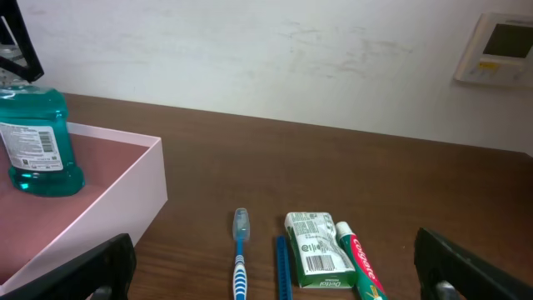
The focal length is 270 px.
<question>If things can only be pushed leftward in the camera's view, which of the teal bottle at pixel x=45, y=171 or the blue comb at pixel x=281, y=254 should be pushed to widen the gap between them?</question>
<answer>the teal bottle</answer>
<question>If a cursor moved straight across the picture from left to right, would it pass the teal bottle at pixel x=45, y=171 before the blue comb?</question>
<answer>yes</answer>
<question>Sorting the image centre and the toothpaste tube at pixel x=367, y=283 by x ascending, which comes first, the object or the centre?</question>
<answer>the centre</answer>
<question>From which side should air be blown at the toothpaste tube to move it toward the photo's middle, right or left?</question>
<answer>right</answer>
